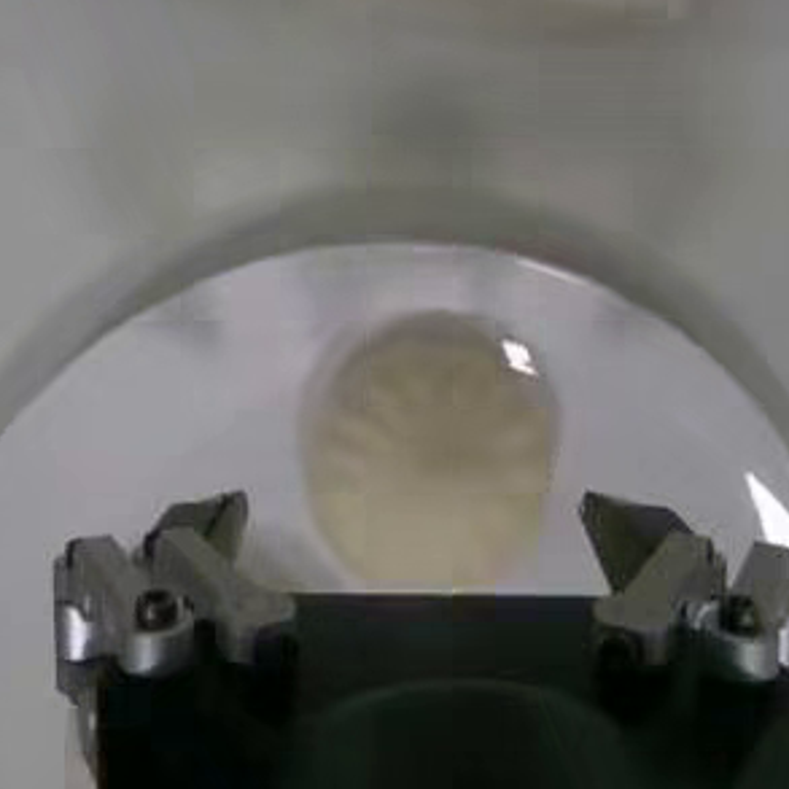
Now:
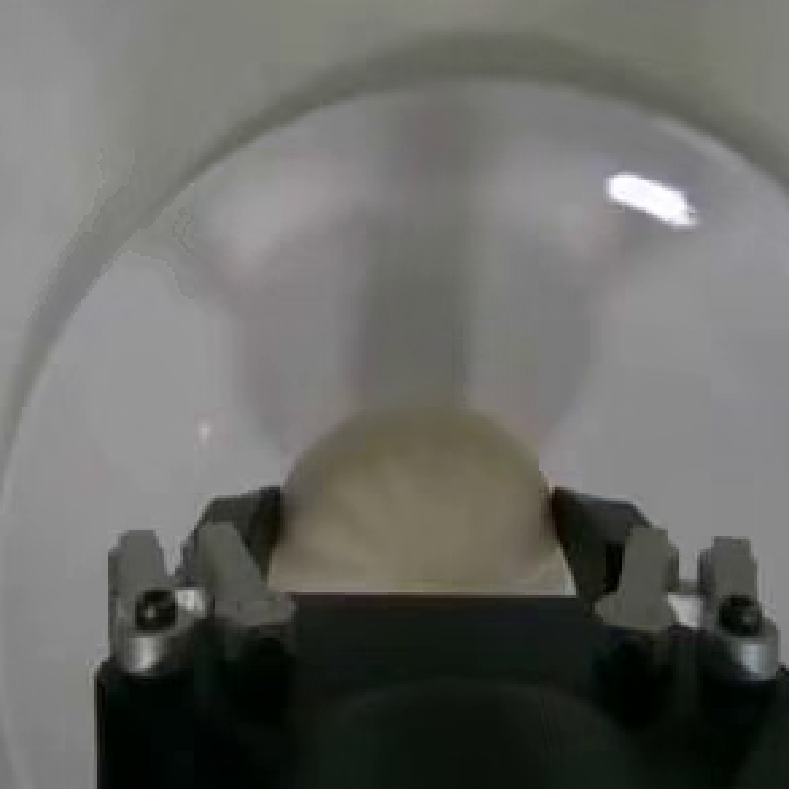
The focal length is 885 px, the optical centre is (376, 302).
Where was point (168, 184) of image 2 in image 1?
[66, 341]
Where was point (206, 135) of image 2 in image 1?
[103, 287]
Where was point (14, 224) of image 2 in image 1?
out of view
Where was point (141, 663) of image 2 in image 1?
on the gripper
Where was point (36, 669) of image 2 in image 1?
out of view
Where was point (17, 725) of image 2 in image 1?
out of view
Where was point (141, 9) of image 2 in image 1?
[29, 160]
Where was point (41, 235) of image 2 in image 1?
out of view
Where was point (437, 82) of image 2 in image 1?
[346, 212]
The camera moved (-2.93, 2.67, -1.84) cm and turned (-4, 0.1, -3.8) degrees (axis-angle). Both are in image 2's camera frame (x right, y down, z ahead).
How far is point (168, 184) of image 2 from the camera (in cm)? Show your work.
In image 1: (66, 341)
Lens distortion: small
Corrected for the turn = (66, 341) rotated by (4, -0.1, 3.8) degrees = (64, 259)
Disparity in x = 64 - 168 = -104 px
Pixels from centre = 64 - 376 = -312 px
Depth = (focal length * move right - pixels from centre * move ahead) / disparity = (885 * (-2.93) - (-312) * (-1.84)) / (-104) = (-2593.05 - 574.08) / (-104) = -3167.13 / (-104) = 30.5 cm
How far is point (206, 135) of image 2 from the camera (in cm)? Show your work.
In image 1: (103, 287)
Lens distortion: small
Corrected for the turn = (103, 287) rotated by (4, -0.1, 3.8) degrees = (104, 207)
Disparity in x = 104 - 206 = -102 px
Pixels from centre = 104 - 376 = -272 px
Depth = (focal length * move right - pixels from centre * move ahead) / disparity = (885 * (-2.93) - (-272) * (-1.84)) / (-102) = (-2593.05 - 500.48) / (-102) = -3093.53 / (-102) = 30.3 cm
